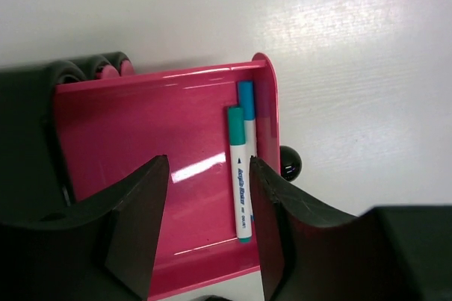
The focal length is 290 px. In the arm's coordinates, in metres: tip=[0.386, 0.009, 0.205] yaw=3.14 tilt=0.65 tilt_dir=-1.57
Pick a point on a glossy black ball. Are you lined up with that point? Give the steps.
Glossy black ball: at (290, 160)
Going straight down, the gripper lands at: (210, 127)
Error right in the picture ≈ 0.061 m
Error up in the picture ≈ -0.027 m
Picture right, in the arm's axes = (cos(yaw), sin(yaw)) = (cos(3.14), sin(3.14)) = (-1.000, 0.002)
Picture up, in the arm's axes = (-sin(yaw), cos(yaw)) = (-0.002, -1.000)
Move = error right * picture right + error up * picture up = 0.061 * (-1.000, 0.002) + (-0.027) * (-0.002, -1.000) = (-0.061, 0.027) m
Goal = tip + move = (0.386, 0.009) + (-0.061, 0.027) = (0.325, 0.036) m
Distance to move = sqrt((-0.061)^2 + 0.027^2) = 0.067 m
Lined up (within 0.02 m)? 0.067 >= 0.02, so no
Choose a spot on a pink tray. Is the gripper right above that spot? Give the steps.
Pink tray: at (122, 121)
Going straight down, the gripper lands at: (210, 127)
Error right in the picture ≈ -0.062 m
Error up in the picture ≈ 0.009 m
Picture right, in the arm's axes = (cos(yaw), sin(yaw)) = (cos(3.14), sin(3.14)) = (-1.000, 0.002)
Picture up, in the arm's axes = (-sin(yaw), cos(yaw)) = (-0.002, -1.000)
Move = error right * picture right + error up * picture up = -0.062 * (-1.000, 0.002) + 0.009 * (-0.002, -1.000) = (0.062, -0.009) m
Goal = tip + move = (0.386, 0.009) + (0.062, -0.009) = (0.448, 0.000) m
Distance to move = sqrt(0.062^2 + (-0.009)^2) = 0.063 m
Lined up (within 0.02 m)? 0.063 >= 0.02, so no
